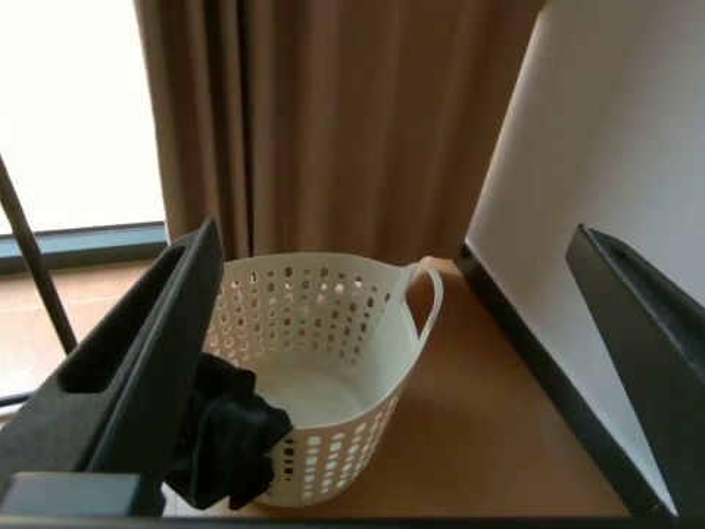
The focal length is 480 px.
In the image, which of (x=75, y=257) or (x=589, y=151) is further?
(x=75, y=257)

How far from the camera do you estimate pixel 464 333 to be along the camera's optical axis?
1.156 meters

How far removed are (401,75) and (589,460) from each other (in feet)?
2.864

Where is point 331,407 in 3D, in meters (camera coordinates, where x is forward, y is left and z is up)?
(0.954, 0.040, -0.286)

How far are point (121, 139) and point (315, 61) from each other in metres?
0.591

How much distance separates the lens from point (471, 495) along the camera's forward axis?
2.774ft

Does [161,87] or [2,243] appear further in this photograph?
[2,243]

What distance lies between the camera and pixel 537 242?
105.6 centimetres

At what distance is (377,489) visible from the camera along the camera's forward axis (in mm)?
845

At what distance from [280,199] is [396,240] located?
39.1 cm

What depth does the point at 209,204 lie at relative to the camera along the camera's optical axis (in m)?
1.026

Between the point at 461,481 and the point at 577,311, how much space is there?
1.359 ft

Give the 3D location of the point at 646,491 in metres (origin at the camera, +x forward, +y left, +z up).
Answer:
(0.833, -0.528, -0.406)

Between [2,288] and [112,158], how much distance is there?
40.2cm

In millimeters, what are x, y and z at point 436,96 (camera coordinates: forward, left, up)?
(1090, -194, 386)

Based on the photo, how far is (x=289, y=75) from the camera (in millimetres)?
918

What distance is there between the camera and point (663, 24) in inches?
28.14

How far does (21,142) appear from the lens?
1.138m

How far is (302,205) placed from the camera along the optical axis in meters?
1.091

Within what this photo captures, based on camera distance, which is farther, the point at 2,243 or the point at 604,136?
the point at 2,243

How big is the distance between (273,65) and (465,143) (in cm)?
52.0
